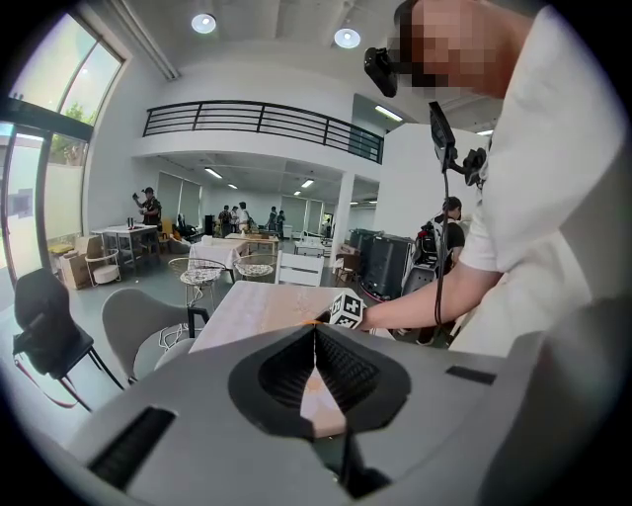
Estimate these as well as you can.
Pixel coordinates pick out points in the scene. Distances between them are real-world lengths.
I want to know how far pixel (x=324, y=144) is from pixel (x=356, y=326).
3.73 m
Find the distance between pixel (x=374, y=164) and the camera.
3.36 m
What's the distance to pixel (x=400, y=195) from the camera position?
2.86 m
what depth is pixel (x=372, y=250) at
2.59 m
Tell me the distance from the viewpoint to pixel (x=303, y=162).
2.95 m
